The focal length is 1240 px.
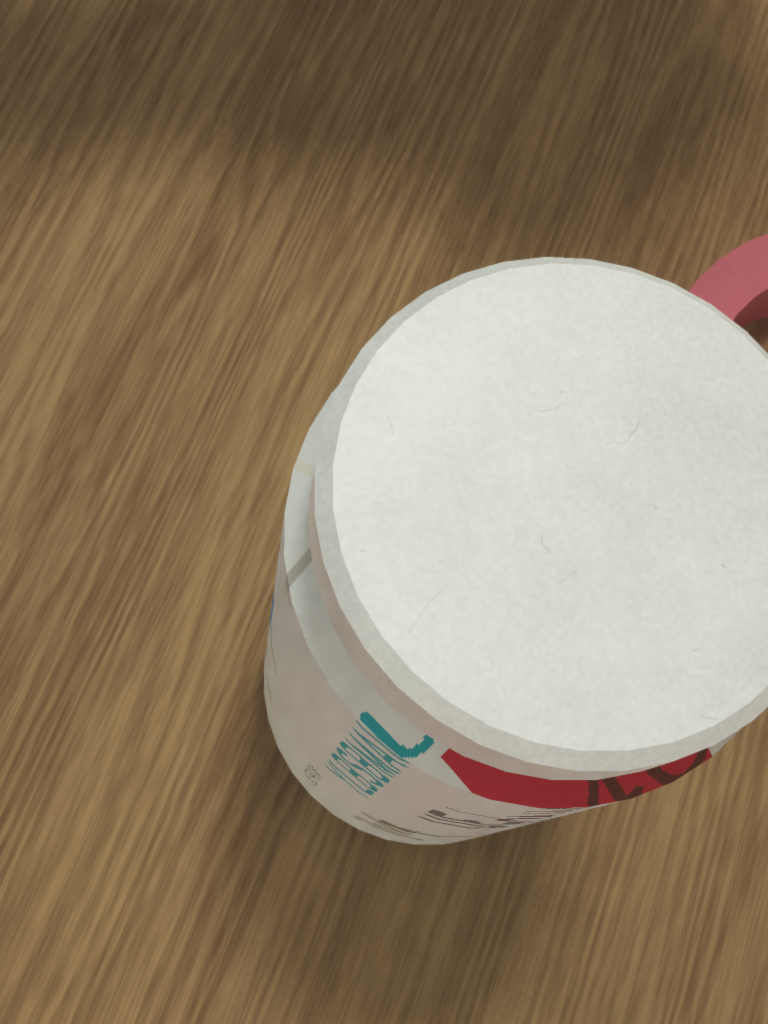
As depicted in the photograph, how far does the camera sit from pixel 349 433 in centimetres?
14.4

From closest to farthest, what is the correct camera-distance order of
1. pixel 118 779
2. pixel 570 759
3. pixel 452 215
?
pixel 570 759 → pixel 118 779 → pixel 452 215

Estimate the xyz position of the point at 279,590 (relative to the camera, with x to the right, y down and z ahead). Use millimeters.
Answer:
(-15, 11, 176)

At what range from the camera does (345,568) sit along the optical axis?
0.140m

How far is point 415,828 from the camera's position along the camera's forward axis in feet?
0.710

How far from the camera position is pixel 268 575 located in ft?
0.909

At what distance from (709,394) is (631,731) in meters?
0.043

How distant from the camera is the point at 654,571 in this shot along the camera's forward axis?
0.144m

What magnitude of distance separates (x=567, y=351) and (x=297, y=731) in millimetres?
92

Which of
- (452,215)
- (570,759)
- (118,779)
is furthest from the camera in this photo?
(452,215)

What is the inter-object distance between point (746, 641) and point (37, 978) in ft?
0.561

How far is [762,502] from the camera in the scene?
14.8cm

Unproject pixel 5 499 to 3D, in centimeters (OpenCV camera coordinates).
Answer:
(-8.4, -0.3, 27.5)

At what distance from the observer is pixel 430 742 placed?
0.152 metres

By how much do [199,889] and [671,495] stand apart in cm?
15.3

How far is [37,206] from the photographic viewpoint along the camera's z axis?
0.297m

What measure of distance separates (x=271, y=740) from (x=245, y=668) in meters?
0.017

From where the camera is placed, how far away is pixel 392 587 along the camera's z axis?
140 millimetres

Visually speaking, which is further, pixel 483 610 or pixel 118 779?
pixel 118 779

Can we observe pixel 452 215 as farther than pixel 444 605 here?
Yes

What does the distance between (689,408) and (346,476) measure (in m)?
0.043

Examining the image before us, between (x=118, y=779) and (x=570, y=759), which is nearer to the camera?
(x=570, y=759)

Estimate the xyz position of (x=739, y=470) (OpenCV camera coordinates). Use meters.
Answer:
(0.043, -0.005, 0.149)
